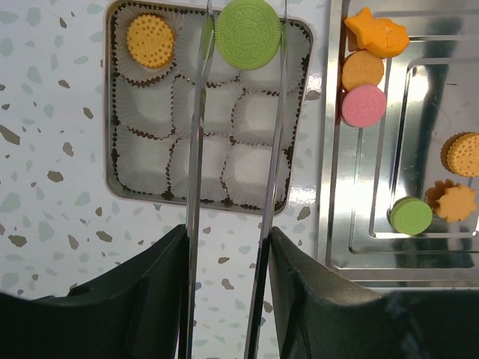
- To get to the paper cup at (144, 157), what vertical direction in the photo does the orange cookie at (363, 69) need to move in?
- down
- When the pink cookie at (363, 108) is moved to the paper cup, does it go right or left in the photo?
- left
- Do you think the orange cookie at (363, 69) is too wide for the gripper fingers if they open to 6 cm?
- no
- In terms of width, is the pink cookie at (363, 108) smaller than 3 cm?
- no
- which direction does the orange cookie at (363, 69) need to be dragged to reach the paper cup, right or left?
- left
